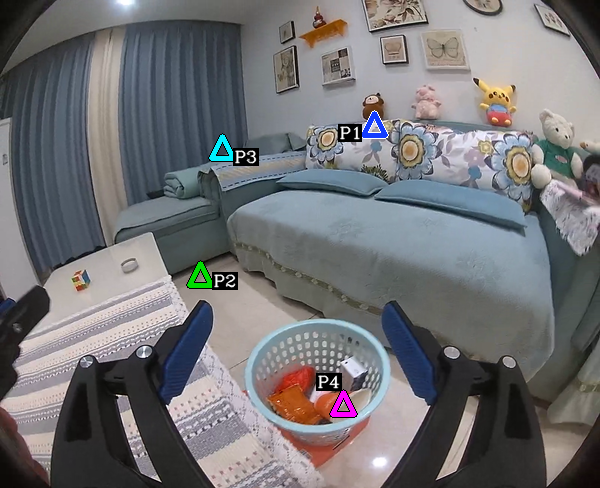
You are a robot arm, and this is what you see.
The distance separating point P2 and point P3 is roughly 159 centimeters.
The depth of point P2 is 142 centimeters.
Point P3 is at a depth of 234 centimeters.
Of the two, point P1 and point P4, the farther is point P1.
